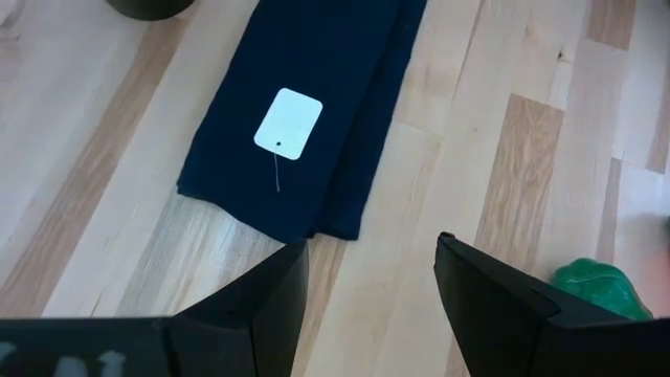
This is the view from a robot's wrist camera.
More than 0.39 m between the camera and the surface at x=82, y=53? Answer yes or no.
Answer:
no
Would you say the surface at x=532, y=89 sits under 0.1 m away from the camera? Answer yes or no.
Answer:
no
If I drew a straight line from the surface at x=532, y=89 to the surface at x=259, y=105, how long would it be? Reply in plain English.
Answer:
Just about 0.220 m.
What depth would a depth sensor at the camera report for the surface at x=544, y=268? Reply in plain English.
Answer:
The surface at x=544, y=268 sits about 0.245 m away.
